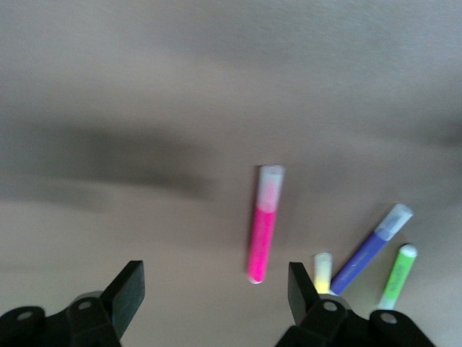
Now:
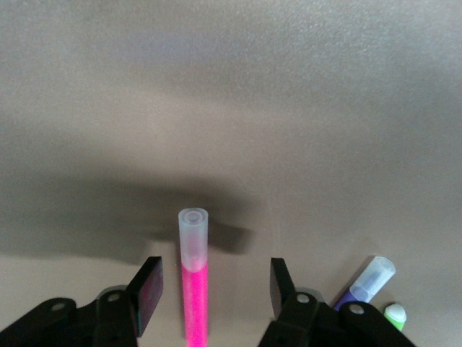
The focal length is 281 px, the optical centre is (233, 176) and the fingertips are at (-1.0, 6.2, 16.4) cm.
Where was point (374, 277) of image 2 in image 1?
[395, 220]
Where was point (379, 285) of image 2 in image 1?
[398, 226]
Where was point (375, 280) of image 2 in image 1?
[396, 222]
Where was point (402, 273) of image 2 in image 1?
[416, 218]
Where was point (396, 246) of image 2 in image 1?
[415, 195]
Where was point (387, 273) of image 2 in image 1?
[405, 216]
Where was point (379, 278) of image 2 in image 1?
[399, 221]
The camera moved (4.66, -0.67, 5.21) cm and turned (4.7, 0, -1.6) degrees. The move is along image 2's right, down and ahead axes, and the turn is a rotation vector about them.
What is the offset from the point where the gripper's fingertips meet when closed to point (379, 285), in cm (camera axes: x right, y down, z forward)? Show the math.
Match in image 1: (398, 226)
Lens distortion: small
With the camera's turn undone = (398, 226) rotated by (-4.7, 0, 1.6) degrees = (399, 255)
Disparity in y = 255 − 285 = -30 px
Pixels from centre = 255 − 176 = 79 px
Depth = (focal length × move down − pixels from centre × move ahead) ÷ disparity = (281 × (-0.67) − 79 × 5.21) ÷ (-30) = (-188.27 − 411.59) ÷ (-30) = -599.86 ÷ (-30) = 20.0 cm
Right of the camera = (x − centre x) × depth ÷ focal length = (379 − 233) × 20.0 ÷ 281 = 10.4 cm
Down from the camera = (y − centre y) × depth ÷ focal length = (285 − 176) × 20.0 ÷ 281 = 7.8 cm
From the fingertips = (right, down, depth) − fingertips = (10.4, 7.8, 20.0) − (-1.0, 6.2, 16.4) = (11.4, 1.6, 3.6) cm
Is that point where the fingertips would close? no
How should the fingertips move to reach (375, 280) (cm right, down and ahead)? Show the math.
Match in image 1: (396, 222)
Lens distortion: small
With the camera's turn undone = (396, 222) rotated by (-4.7, 0, 1.6) degrees = (397, 251)
Disparity in y = 251 − 280 = -29 px
Pixels from centre = 251 − 176 = 75 px
Depth = (focal length × move down − pixels from centre × move ahead) ÷ disparity = (281 × (-0.67) − 75 × 5.21) ÷ (-29) = (-188.27 − 390.75) ÷ (-29) = -579.02 ÷ (-29) = 20.0 cm
Right of the camera ≈ 10.3 cm
Down from the camera ≈ 7.5 cm
From the fingertips = (right, down, depth) − fingertips = (10.3, 7.5, 20.0) − (-1.0, 6.2, 16.4) = (11.3, 1.3, 3.6) cm
Is that point where the fingertips would close? no
